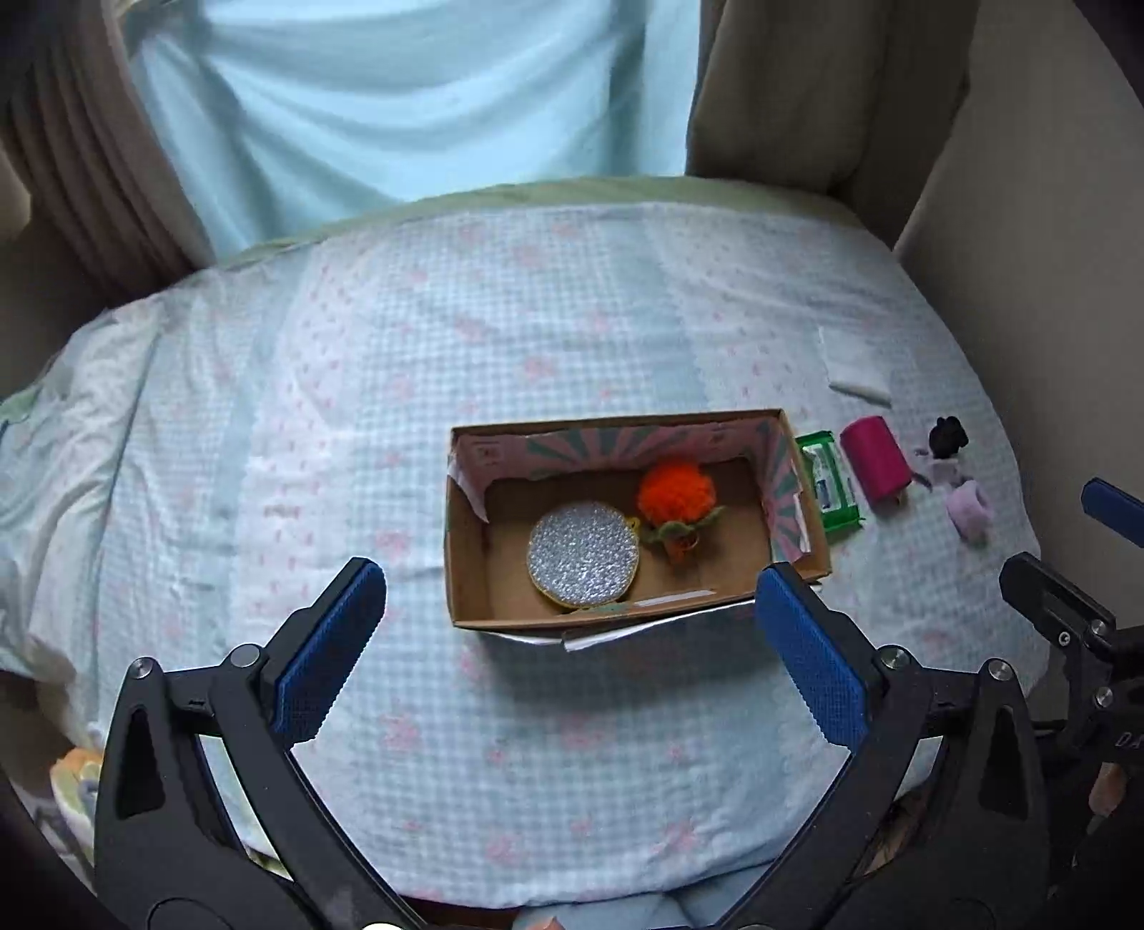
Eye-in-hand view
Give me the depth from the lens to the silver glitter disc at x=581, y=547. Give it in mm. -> Looks like 413 mm.
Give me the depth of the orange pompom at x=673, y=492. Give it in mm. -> Looks like 399 mm.
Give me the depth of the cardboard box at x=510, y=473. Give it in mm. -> Looks like 447 mm.
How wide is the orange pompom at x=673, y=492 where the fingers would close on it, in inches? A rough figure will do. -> Roughly 3 in.
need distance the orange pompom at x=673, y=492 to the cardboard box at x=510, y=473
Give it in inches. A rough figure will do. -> About 6 in, straight-line.
